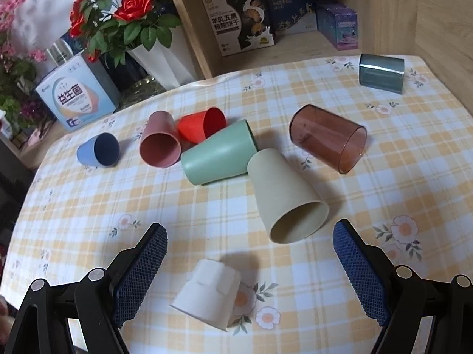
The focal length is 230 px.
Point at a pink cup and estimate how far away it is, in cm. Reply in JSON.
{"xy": [160, 150], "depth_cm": 40.8}
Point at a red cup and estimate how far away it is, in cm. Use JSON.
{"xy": [198, 126], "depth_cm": 36.2}
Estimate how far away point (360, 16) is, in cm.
46.9
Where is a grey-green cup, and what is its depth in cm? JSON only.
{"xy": [221, 157], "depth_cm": 31.0}
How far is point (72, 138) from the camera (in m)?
0.614
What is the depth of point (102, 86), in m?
0.611
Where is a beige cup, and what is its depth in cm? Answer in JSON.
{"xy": [282, 203], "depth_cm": 22.6}
